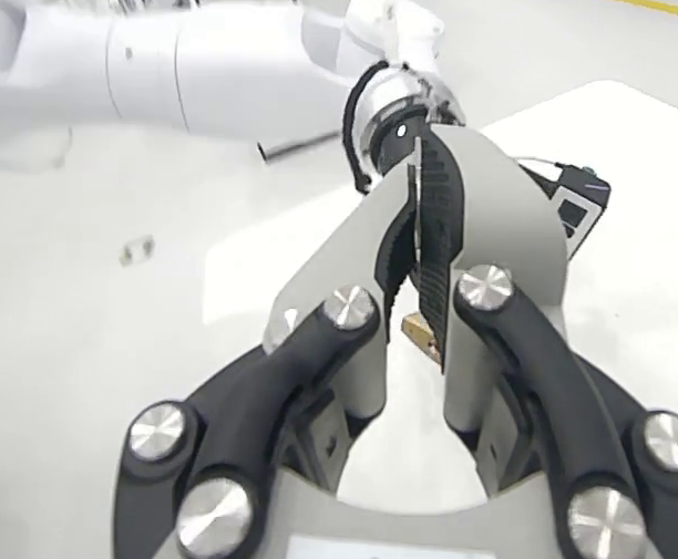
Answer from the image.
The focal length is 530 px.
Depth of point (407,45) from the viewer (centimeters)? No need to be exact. around 34 cm
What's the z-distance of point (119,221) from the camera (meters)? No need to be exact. around 2.54 m
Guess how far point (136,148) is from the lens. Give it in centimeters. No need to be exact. around 324 cm
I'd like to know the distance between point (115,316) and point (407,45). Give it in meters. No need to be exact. around 1.85 m
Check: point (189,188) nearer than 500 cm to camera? yes
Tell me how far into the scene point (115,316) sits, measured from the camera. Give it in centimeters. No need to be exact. around 197 cm
